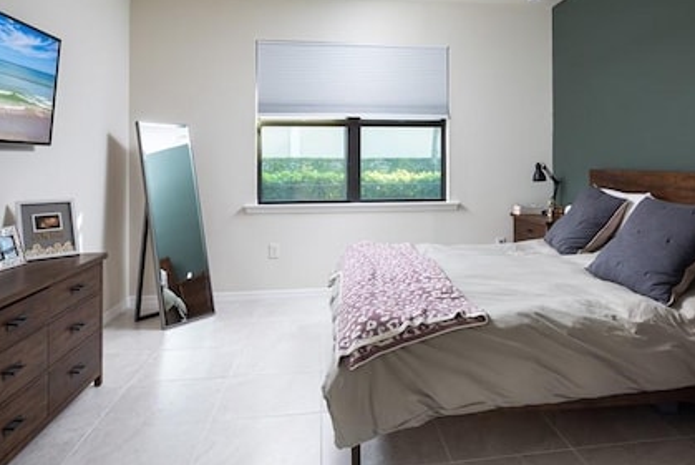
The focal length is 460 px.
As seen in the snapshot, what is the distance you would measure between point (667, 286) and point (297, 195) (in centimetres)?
294

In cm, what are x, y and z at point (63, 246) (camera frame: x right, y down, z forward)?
(-155, 6, 275)

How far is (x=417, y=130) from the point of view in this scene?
406 centimetres

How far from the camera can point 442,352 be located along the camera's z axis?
68.1 inches

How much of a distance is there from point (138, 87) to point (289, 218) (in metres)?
1.62

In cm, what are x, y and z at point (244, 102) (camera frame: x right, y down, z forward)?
(-85, -111, 388)

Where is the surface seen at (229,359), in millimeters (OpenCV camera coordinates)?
(-691, 754, 2970)

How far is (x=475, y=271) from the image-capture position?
2.43 metres

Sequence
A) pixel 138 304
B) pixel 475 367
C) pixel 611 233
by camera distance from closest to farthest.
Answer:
1. pixel 475 367
2. pixel 611 233
3. pixel 138 304

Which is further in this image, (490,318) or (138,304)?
(138,304)

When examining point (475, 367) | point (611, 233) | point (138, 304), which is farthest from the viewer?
point (138, 304)

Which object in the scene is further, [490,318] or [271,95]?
[271,95]

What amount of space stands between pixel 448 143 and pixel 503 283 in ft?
6.87

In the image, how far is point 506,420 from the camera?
85.2 inches

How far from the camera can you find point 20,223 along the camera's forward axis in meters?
2.56

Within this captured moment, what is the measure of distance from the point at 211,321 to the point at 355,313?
2.14 meters

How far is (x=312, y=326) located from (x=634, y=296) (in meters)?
2.18

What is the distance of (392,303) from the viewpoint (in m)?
1.88

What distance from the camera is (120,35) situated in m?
3.62

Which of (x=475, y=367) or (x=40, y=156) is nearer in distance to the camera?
(x=475, y=367)

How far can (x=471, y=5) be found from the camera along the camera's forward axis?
3828 mm

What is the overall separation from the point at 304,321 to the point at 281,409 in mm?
1211

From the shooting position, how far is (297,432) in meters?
2.18
